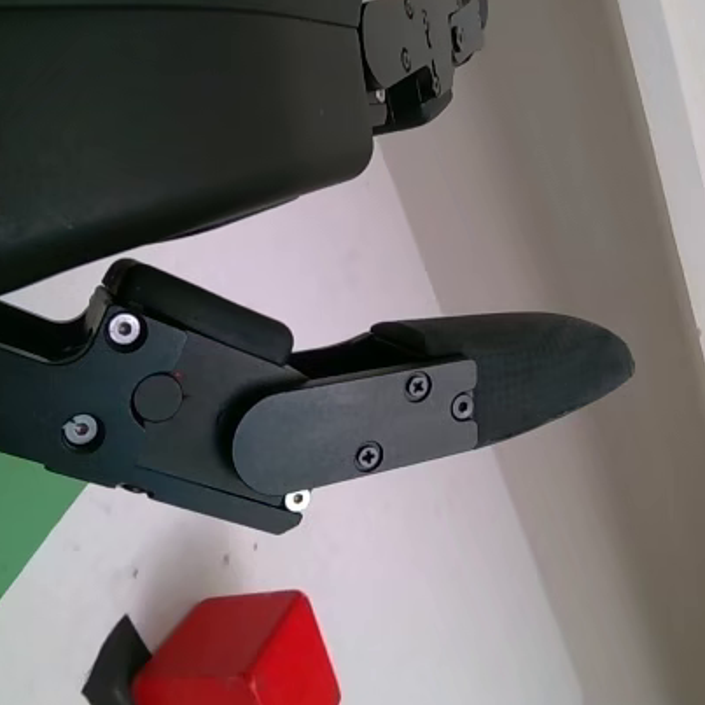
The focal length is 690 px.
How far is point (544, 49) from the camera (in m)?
0.53
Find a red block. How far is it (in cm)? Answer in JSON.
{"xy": [240, 677], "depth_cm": 19.3}
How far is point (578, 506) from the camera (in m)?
0.70
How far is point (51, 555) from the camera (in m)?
0.19
